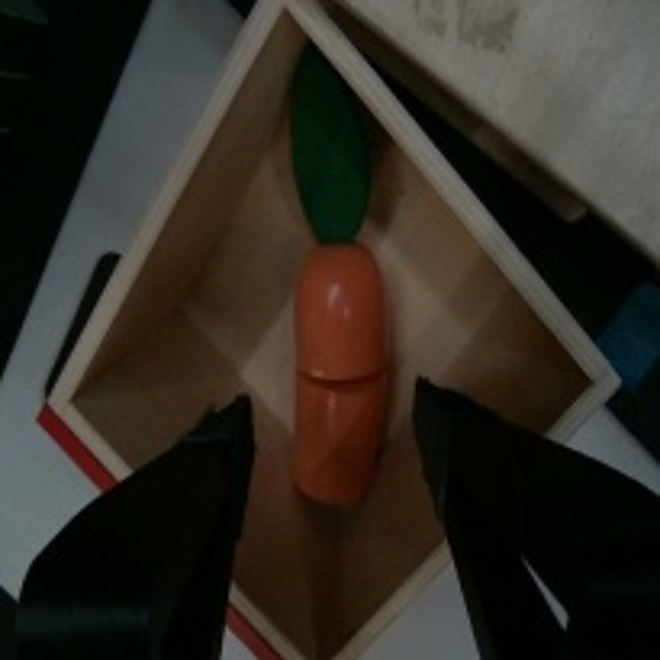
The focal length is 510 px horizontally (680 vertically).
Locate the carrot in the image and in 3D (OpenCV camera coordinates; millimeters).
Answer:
[342,368], at (5, 11, 188)

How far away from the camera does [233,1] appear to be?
21.3cm

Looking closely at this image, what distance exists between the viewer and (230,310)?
0.22 metres

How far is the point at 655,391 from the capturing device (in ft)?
0.72

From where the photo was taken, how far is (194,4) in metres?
0.22

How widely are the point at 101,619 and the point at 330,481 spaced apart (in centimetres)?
13.1

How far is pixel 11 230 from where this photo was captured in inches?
9.85

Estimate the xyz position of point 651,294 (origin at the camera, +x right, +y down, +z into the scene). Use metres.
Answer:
(0.132, -0.011, 0.213)

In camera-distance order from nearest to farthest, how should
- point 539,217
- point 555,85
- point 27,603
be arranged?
point 27,603 → point 555,85 → point 539,217

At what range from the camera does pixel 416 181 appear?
0.21 meters

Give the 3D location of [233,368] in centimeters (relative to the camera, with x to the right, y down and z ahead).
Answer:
(-4.4, 1.3, 22.7)

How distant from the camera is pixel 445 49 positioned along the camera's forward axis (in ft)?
0.37

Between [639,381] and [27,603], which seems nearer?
[27,603]

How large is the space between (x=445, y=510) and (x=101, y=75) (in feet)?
0.68

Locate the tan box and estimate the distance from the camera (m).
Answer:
(539, 40), 0.110 m

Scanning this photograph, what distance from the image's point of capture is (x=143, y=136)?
230 millimetres

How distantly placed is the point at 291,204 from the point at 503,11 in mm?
118

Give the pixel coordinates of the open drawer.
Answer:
(165, 323)
